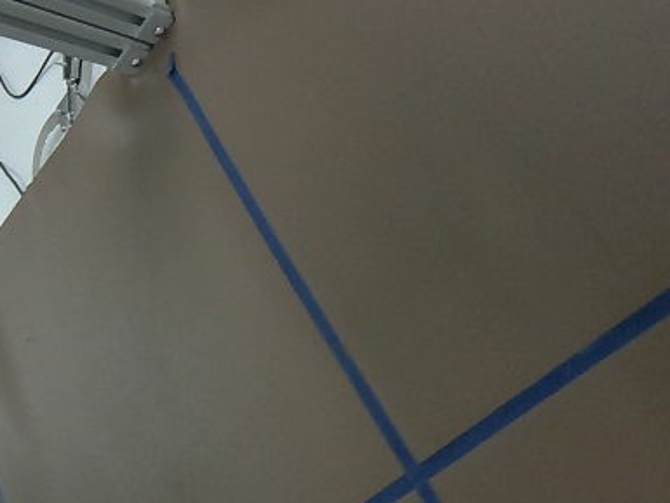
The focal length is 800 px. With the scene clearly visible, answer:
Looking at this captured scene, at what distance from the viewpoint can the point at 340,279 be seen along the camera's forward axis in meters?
0.567

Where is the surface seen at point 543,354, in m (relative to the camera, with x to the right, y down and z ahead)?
(0.117, 0.058, 0.469)

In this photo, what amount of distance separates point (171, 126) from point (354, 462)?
0.291 m

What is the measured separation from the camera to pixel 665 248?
1.383 feet

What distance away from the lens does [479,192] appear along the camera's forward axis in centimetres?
49.0

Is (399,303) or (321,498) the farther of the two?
(321,498)

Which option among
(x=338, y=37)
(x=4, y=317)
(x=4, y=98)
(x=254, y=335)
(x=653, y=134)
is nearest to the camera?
(x=653, y=134)

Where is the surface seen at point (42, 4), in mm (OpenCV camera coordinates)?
(-202, -171, 537)

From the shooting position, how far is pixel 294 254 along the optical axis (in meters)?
0.586

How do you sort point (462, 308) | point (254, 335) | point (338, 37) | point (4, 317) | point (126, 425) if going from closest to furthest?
1. point (462, 308)
2. point (338, 37)
3. point (254, 335)
4. point (126, 425)
5. point (4, 317)

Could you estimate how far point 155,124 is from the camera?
25.08 inches

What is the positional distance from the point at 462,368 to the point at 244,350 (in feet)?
0.569

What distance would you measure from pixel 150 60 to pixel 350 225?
222 mm

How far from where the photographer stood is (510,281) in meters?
0.480

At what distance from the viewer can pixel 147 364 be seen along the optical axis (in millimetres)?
650

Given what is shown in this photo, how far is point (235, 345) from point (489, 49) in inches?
11.07

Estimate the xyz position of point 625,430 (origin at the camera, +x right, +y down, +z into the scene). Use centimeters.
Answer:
(15.2, 9.4, 44.4)

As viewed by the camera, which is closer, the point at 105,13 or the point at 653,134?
the point at 653,134

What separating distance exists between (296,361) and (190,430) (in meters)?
0.115

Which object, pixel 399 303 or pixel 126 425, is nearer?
pixel 399 303

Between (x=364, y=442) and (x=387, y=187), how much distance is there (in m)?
0.174

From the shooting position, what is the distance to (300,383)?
58.7 cm

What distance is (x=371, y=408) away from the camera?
1.801 ft
